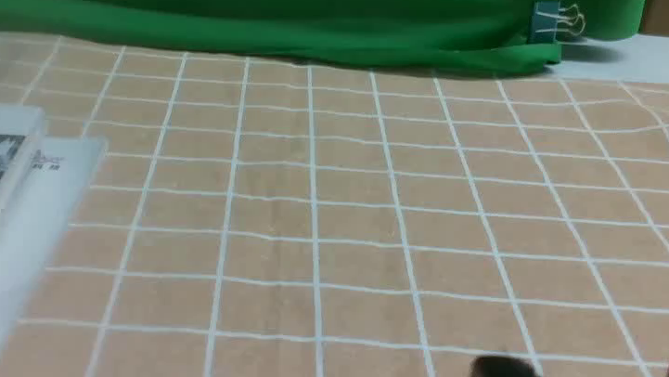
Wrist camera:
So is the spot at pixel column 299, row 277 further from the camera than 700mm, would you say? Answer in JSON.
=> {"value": false}
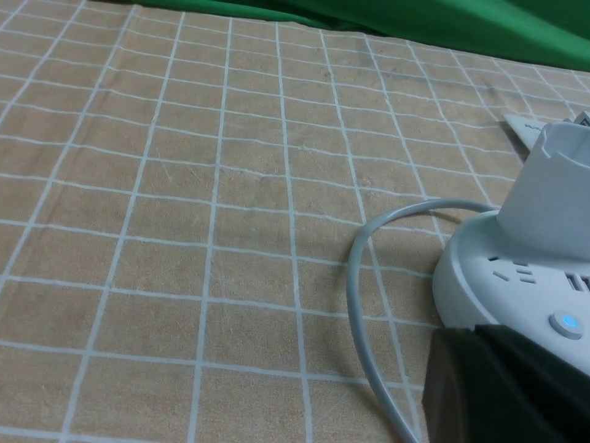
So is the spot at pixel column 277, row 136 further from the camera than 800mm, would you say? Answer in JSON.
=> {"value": false}
